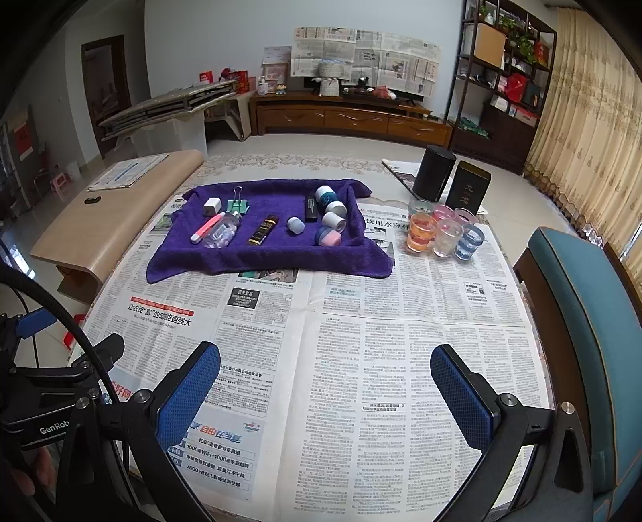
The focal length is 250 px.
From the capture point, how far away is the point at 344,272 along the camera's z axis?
0.364 m

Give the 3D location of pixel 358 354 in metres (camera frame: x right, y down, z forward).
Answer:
(0.038, 0.096, 0.284)

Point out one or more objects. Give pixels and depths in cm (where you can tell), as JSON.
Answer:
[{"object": "purple towel", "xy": [273, 253], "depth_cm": 34.2}, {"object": "teal chair", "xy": [582, 321]}]

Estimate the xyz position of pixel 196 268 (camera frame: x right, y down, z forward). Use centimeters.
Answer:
(-20.5, -0.9, 35.2)

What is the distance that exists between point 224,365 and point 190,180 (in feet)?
1.720

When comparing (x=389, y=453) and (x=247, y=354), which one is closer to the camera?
(x=389, y=453)

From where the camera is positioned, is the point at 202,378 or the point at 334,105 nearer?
the point at 202,378

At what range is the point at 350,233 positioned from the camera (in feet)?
1.343

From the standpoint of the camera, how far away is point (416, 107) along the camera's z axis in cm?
171.1

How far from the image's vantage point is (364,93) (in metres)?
1.659

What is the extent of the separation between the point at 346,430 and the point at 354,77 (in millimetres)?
2375

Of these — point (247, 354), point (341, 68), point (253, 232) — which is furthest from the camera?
point (341, 68)

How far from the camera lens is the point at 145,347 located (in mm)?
262

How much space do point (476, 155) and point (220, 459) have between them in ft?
9.118

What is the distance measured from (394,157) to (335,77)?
87.9 centimetres

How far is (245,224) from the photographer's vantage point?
0.424 metres

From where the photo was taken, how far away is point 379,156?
170.6 centimetres

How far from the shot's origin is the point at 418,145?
76.93 inches
